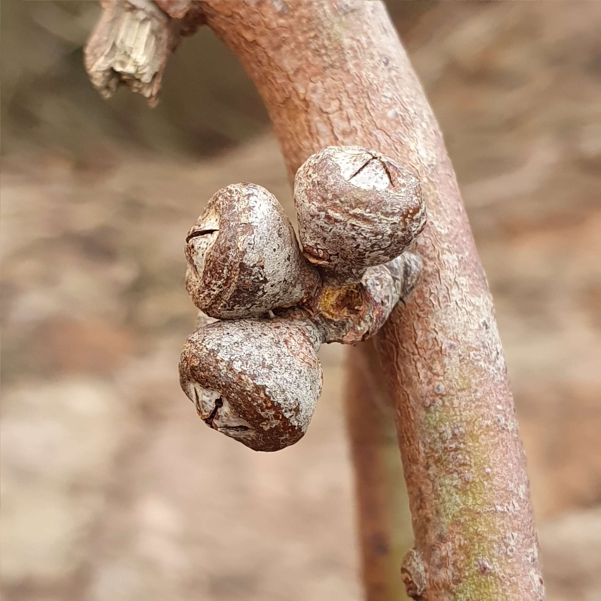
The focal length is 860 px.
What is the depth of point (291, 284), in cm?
5.6
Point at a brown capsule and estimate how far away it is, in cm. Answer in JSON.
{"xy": [254, 378], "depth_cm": 5.2}
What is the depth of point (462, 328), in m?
0.063
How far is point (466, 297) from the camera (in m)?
0.064
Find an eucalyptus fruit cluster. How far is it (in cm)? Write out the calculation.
Location: (293, 288)
Edges: (206, 422), (381, 155)
Apparent span = sqrt((381 - 206)^2 + (422 - 155)^2) = 319 px
Actual span ≈ 2.0 cm
Depth = focal length * actual span / apparent span = 860 * 2.0 / 319 = 5.4 cm
